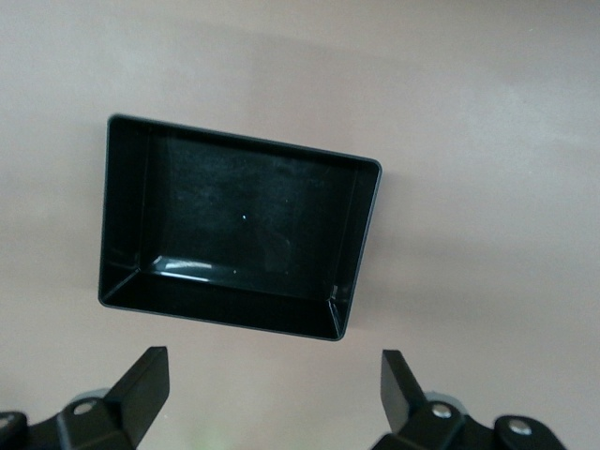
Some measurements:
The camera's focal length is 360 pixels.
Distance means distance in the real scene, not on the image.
### How much is the distance from the spot at column 262, row 352 to the spot at column 490, row 364? Reply in plain English.
roughly 14.9in

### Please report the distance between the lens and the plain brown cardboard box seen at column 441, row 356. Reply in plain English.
The camera can't see the plain brown cardboard box from here.

### What's the camera depth reading for the spot at column 475, row 121? Reply in plain English.
The camera is 20.1in from the spot at column 475, row 121.

### Give a pixel on the box, and its distance along the optical axis in inches.
column 242, row 230, 21.3in

